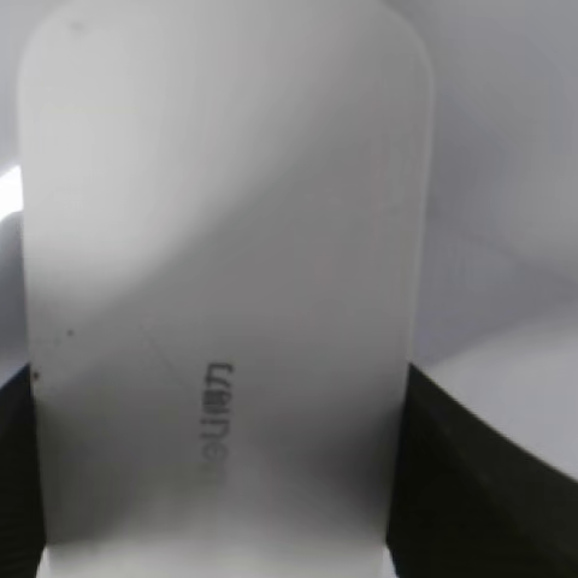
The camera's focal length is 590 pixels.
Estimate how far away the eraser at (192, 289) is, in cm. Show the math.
Actual span: about 6.1 cm
Endpoints: (25, 289), (414, 289)
Apparent span = 414 - 25 = 389 px
Depth = focal length * actual span / apparent span = 590 * 6.1 / 389 = 9.3 cm
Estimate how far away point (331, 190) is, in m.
0.087
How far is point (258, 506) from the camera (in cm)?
9.9
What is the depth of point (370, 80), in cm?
8.4
